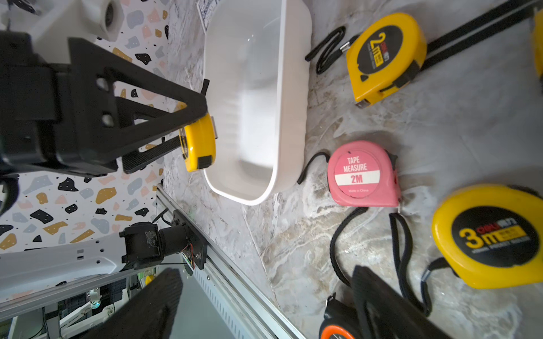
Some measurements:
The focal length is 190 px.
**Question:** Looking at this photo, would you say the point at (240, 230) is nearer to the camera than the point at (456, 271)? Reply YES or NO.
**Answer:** NO.

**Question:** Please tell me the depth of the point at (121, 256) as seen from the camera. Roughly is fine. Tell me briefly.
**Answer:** Its depth is about 37 cm.

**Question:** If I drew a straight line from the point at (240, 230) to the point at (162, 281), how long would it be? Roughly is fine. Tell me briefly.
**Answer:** Roughly 27 cm in a straight line.

